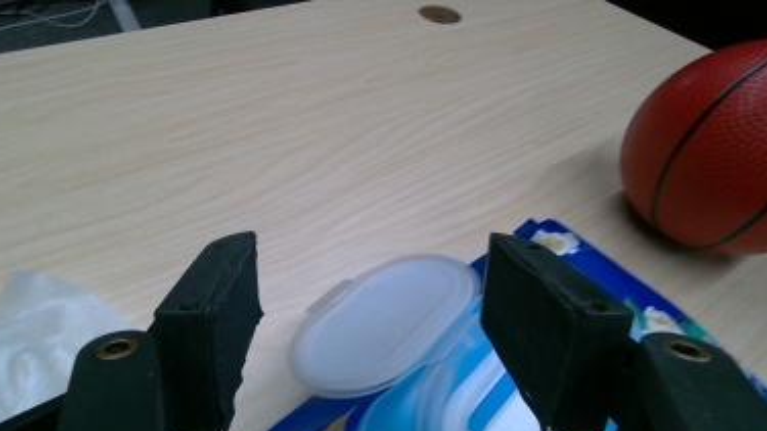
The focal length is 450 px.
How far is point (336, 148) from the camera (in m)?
0.34
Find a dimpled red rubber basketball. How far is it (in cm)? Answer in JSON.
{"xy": [694, 148], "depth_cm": 25.1}
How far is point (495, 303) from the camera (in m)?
0.09
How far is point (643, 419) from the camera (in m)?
0.06
